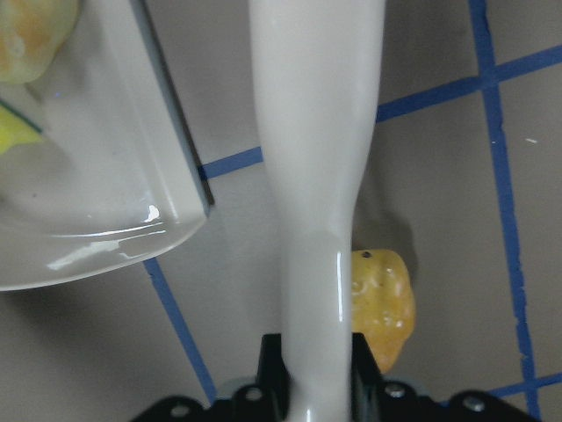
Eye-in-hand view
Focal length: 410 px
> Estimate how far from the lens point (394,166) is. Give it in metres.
0.258 metres
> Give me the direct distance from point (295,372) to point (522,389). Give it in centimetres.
27.6 centimetres
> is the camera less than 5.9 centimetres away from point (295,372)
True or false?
False
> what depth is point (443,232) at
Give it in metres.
0.272 metres
